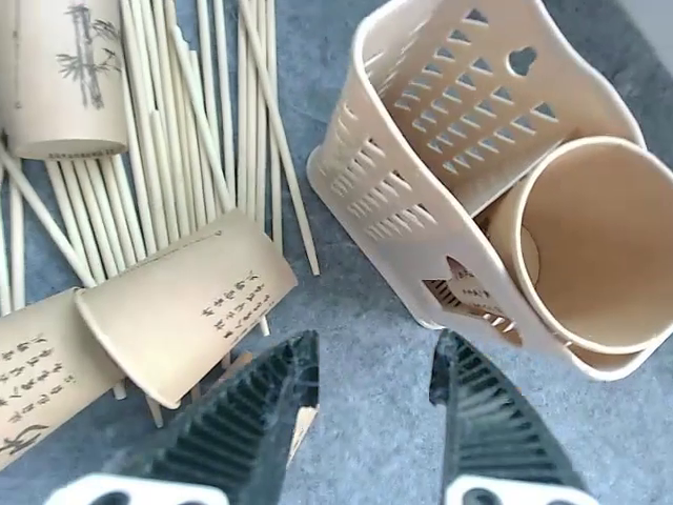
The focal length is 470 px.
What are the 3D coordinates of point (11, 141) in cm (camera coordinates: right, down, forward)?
(-16.4, -5.4, 23.0)

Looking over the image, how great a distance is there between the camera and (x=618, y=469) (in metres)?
0.336

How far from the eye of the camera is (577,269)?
0.775ft

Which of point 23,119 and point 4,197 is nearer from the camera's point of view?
point 23,119

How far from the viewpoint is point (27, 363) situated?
21.6cm

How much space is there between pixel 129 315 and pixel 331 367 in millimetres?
132

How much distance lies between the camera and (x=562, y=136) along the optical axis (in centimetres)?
19.7

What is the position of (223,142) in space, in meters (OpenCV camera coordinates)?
(-0.076, -0.067, 0.289)

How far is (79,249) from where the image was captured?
10.61 inches

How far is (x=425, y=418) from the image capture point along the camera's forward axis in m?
0.310

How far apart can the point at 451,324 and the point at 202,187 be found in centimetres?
16.6

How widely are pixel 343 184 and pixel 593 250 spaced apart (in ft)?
0.417

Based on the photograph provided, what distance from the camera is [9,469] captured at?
0.262 metres

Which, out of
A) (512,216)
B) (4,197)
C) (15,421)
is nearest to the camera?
(512,216)

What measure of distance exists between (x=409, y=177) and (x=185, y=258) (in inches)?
4.61

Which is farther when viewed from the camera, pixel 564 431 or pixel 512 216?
pixel 564 431

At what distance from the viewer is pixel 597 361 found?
0.169 meters
